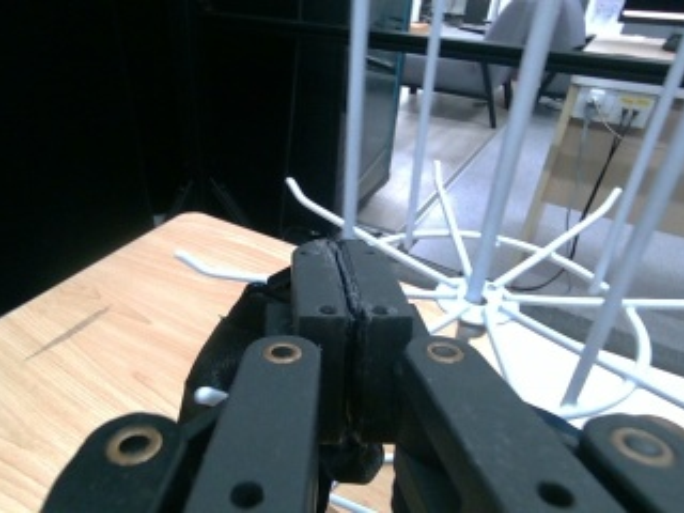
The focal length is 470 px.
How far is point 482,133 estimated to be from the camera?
300.1 cm

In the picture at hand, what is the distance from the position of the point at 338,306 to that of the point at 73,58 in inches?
48.95

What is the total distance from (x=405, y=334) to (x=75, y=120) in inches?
49.92

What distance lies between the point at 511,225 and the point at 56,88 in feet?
5.62

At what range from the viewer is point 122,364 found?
384 mm

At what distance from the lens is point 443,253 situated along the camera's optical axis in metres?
1.82

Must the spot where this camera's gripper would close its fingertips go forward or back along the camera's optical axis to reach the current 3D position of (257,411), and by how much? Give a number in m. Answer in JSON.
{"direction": "back", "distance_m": 0.055}

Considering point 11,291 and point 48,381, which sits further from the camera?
point 11,291

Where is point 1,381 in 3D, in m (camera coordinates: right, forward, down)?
(-0.281, 0.356, 0.103)

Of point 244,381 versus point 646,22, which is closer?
point 244,381

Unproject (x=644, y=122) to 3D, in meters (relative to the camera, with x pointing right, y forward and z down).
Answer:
(0.752, 1.232, -0.335)

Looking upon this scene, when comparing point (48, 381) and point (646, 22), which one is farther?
point (646, 22)

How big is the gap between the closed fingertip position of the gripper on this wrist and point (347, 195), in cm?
2.2

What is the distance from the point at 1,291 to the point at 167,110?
0.68 m

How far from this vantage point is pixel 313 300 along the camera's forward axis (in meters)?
0.09

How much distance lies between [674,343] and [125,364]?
1.63 metres

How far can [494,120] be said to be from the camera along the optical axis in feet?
10.44

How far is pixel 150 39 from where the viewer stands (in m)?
1.22

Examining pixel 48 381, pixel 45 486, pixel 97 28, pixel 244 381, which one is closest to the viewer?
pixel 244 381

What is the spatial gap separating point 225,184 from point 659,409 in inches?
53.33

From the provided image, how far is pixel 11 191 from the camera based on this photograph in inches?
39.65

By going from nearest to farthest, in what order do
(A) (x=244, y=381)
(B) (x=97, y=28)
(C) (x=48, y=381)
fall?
(A) (x=244, y=381)
(C) (x=48, y=381)
(B) (x=97, y=28)

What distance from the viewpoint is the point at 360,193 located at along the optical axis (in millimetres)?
1916

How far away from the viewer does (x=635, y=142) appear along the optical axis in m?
1.26

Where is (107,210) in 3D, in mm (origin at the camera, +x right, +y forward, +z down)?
(-673, 1276, -132)

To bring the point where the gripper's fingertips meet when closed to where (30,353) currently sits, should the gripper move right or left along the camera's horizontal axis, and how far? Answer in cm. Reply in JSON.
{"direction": "left", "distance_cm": 27.2}

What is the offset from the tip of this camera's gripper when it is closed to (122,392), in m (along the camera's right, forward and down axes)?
(-0.175, 0.246, 0.103)
